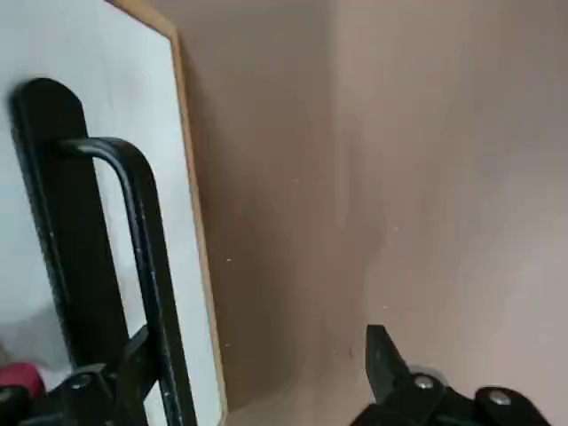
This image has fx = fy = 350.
Depth to the black handle near (x=141, y=204), please. -> Around 11.6 centimeters
How far does the black handle near (x=141, y=204) sit from point (x=378, y=16)? -> Around 20.7 centimeters
Work out how far the drawer near (x=114, y=36) is from the camera's viewpoint. -> Around 17.8 centimeters
Point (x=141, y=398) is it farther from camera than point (x=440, y=103)? -> No
Can you estimate how far point (x=233, y=56) is from point (x=535, y=42)? -> Around 20.1 centimeters
What's the depth of point (x=378, y=16) in this frame? -> Around 23.0 centimeters
What's the additional depth of point (x=233, y=56) compared with point (x=17, y=394)? -> Around 16.0 centimeters
Does the gap between the lens and point (x=512, y=33) exceed 10 centimeters? -> Yes
